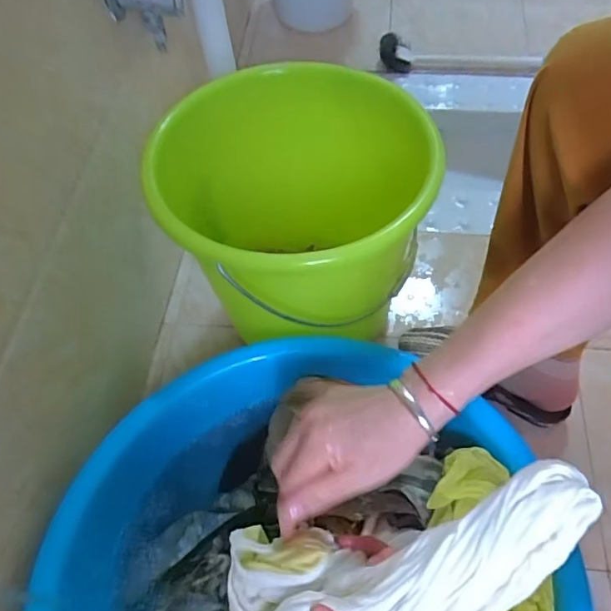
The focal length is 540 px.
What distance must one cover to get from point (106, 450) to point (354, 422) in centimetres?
32.5

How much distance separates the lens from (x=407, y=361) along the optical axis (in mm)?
604

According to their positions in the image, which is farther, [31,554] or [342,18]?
[342,18]

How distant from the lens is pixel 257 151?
66.7 centimetres

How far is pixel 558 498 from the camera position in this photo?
0.30m

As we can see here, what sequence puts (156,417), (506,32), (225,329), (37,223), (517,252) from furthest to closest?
1. (506,32)
2. (225,329)
3. (156,417)
4. (37,223)
5. (517,252)

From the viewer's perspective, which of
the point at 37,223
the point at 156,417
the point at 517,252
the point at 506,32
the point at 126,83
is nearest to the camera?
the point at 517,252

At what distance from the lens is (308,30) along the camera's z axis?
123.1 centimetres

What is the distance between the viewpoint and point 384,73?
3.637 feet

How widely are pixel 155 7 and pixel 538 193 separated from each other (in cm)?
48.4

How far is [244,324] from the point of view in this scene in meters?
0.72

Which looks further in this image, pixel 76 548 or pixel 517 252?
pixel 76 548

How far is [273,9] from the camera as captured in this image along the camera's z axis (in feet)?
3.82

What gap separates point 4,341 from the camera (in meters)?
0.49

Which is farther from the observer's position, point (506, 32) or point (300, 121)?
point (506, 32)

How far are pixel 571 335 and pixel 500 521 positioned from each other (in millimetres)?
136

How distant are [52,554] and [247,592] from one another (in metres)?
0.25

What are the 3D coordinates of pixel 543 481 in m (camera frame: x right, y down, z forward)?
(0.147, 0.108, 0.316)

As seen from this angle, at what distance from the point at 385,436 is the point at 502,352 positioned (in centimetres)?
9.9

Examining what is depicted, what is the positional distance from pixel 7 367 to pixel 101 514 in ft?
0.62

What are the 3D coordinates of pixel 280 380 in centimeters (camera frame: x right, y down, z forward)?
(-2.8, 8.8, 62.3)

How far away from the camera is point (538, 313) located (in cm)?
34.5

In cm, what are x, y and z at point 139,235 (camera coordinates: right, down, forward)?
(-22.1, -9.2, 74.1)
